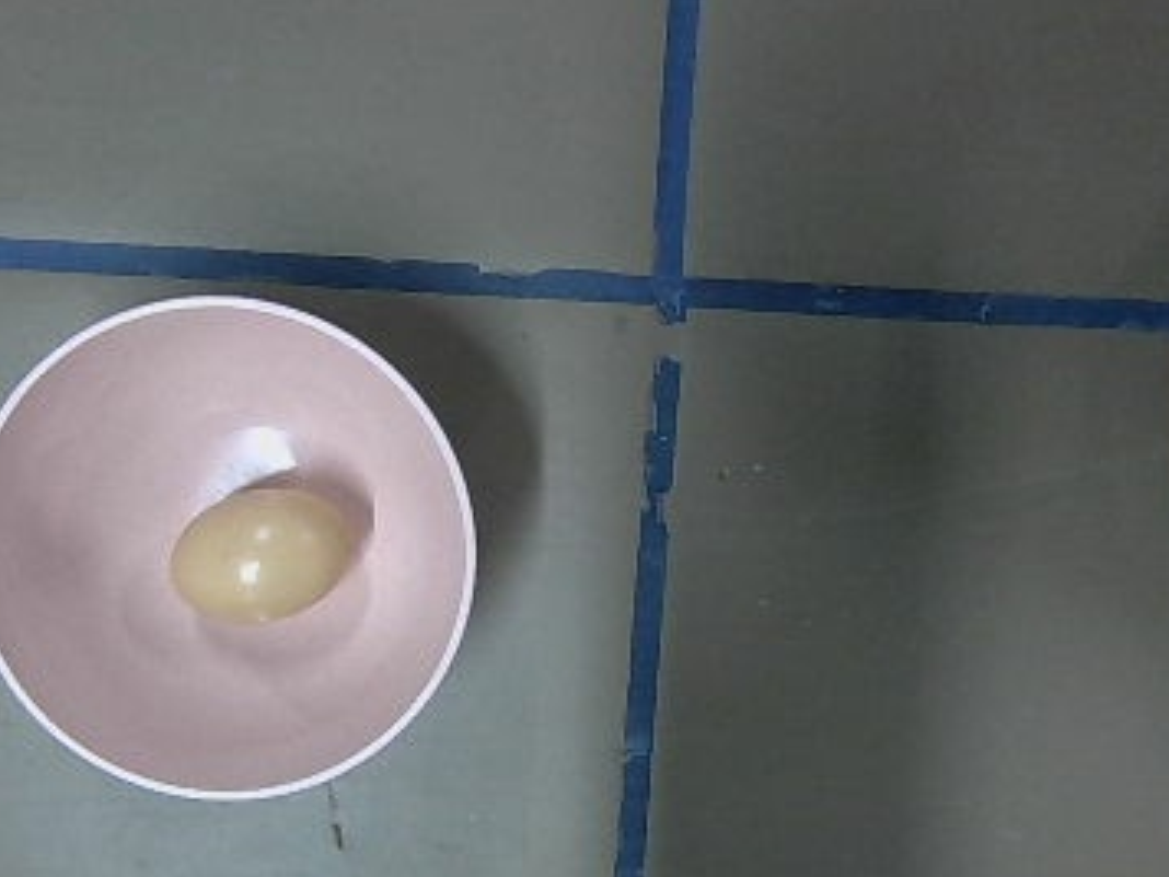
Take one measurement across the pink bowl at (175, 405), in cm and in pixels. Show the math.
True size ≈ 14.7 cm
Opposite edges: (220, 297), (220, 796)
Size in pixels = 796 - 297 = 499 px
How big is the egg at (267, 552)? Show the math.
True size ≈ 5.5 cm
Opposite edges: (182, 595), (340, 516)
Size in pixels = √((340 - 182)² + (595 - 516)²) = 177 px
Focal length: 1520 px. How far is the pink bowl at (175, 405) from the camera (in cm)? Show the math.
Distance from the camera = focal length · true size / size in pixels = 1520 · 14.7 / 499 = 44.8 cm
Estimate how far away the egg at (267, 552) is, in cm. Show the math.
Distance from the camera = focal length · true size / size in pixels = 1520 · 5.5 / 177 = 47.2 cm
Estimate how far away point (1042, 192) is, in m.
0.49
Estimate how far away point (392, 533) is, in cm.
49.0
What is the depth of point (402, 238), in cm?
49.1
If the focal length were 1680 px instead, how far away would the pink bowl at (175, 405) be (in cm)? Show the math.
Distance from the camera = focal length · true size / size in pixels = 1680 · 14.7 / 499 = 49.5 cm
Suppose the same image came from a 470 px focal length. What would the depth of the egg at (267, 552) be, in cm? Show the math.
Distance from the camera = focal length · true size / size in pixels = 470 · 5.5 / 177 = 14.6 cm
